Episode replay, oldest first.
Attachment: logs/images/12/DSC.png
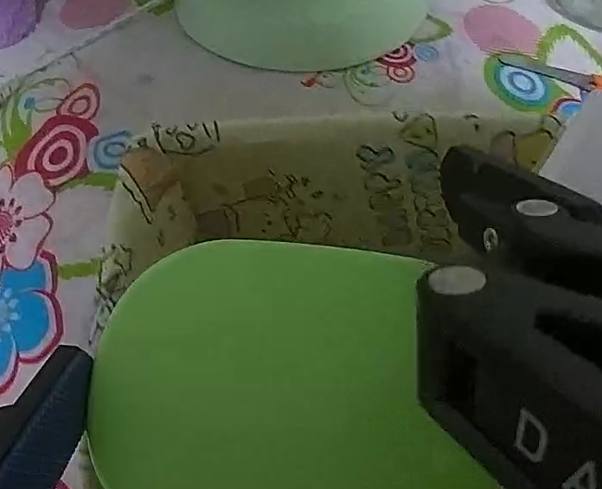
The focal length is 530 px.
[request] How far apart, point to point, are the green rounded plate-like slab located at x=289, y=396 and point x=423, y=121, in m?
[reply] about 0.095 metres
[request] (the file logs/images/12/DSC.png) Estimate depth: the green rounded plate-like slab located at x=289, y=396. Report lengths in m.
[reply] about 0.106 metres
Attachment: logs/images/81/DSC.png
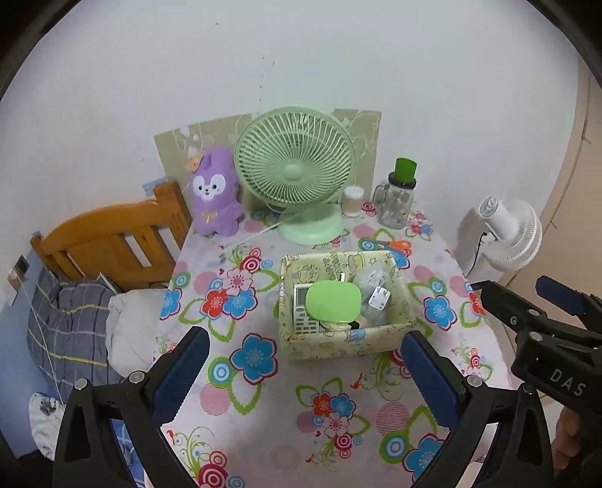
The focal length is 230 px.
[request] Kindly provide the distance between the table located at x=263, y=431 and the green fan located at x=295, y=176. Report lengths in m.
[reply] about 0.423 metres
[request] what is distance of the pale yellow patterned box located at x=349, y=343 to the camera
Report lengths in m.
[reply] about 0.310 metres
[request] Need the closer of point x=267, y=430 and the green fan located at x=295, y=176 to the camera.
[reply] point x=267, y=430
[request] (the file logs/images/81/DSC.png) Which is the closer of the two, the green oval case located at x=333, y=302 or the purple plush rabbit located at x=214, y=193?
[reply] the green oval case
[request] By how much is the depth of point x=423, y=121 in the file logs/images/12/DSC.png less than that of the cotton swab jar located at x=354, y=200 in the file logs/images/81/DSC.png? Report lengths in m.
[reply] 0.432 metres
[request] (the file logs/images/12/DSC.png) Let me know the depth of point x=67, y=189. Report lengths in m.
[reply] about 0.264 metres
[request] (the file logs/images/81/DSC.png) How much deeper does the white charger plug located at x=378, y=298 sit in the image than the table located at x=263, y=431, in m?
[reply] about 0.088 metres
